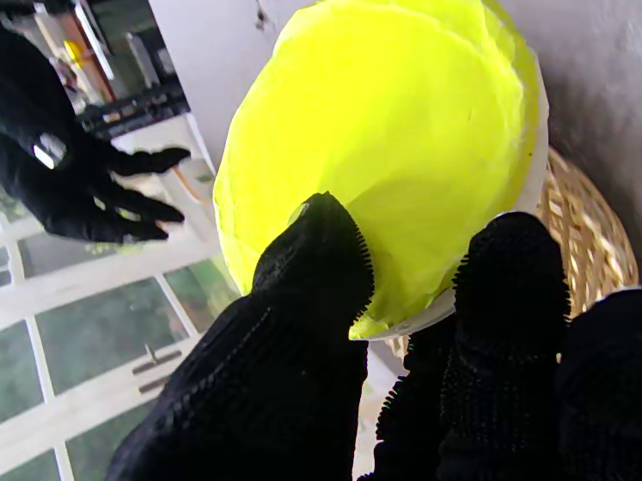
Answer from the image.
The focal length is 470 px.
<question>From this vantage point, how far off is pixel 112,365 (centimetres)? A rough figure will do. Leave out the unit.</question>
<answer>72</answer>
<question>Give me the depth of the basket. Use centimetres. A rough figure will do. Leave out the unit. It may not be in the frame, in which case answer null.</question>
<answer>21</answer>
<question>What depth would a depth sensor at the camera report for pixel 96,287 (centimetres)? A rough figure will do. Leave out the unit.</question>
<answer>86</answer>
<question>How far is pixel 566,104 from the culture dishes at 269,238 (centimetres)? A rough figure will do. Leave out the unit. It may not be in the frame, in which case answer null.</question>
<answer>null</answer>
